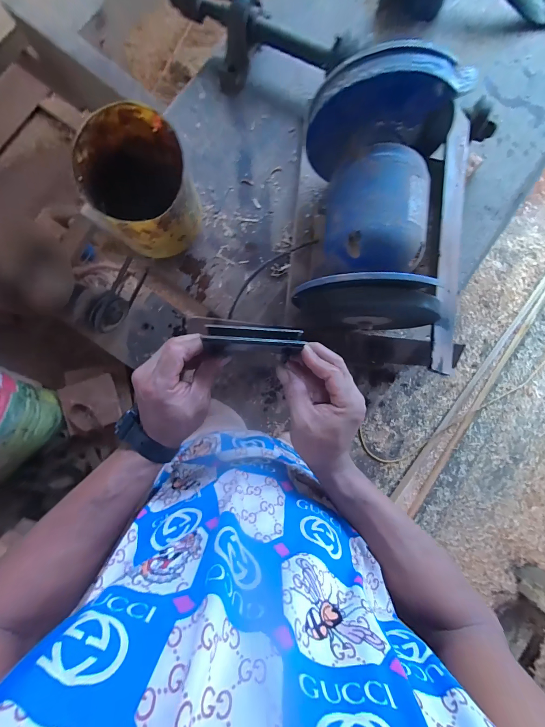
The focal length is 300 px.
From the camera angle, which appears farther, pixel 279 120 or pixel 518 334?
pixel 518 334

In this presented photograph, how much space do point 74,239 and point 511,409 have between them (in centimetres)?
204.8

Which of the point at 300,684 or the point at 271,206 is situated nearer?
the point at 300,684

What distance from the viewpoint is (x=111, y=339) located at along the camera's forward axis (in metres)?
1.20

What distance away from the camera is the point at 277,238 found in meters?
0.59

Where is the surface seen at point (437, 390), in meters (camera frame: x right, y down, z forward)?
(0.812, 0.135, 1.462)

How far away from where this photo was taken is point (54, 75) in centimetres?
76.4

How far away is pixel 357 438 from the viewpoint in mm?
1427

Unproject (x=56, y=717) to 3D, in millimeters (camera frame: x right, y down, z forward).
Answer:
(-101, 165, 138)

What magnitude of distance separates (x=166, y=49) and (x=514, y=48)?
1.45 meters

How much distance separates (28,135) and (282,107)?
4.851 ft

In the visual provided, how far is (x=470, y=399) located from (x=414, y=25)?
4.424 feet

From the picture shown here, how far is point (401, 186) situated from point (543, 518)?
178.5 centimetres

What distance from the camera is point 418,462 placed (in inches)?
55.72

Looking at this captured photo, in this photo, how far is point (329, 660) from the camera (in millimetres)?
204

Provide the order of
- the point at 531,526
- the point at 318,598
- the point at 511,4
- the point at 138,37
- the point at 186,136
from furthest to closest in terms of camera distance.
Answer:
the point at 531,526 → the point at 138,37 → the point at 511,4 → the point at 186,136 → the point at 318,598

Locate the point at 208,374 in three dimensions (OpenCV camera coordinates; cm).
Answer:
(-7.0, 1.2, 32.7)

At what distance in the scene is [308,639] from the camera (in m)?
0.21

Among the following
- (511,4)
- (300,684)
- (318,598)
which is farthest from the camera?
(511,4)

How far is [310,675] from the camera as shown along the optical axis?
0.625 feet

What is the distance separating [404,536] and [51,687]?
331mm

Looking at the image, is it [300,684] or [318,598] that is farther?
[318,598]

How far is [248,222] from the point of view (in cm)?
58.4
